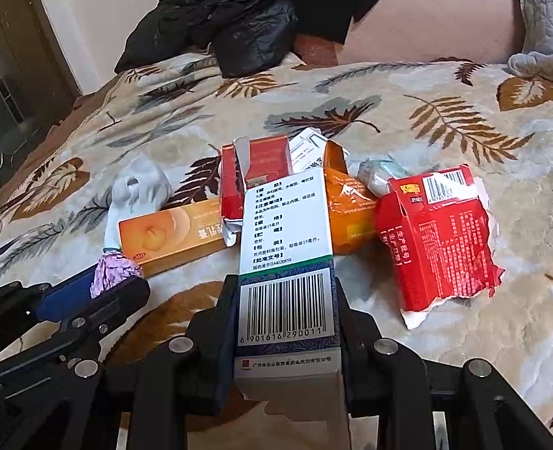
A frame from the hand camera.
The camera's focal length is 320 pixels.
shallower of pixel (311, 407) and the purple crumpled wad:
Pixel (311, 407)
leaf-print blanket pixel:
(544, 176)
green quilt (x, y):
Not in frame
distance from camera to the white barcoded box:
0.104 m
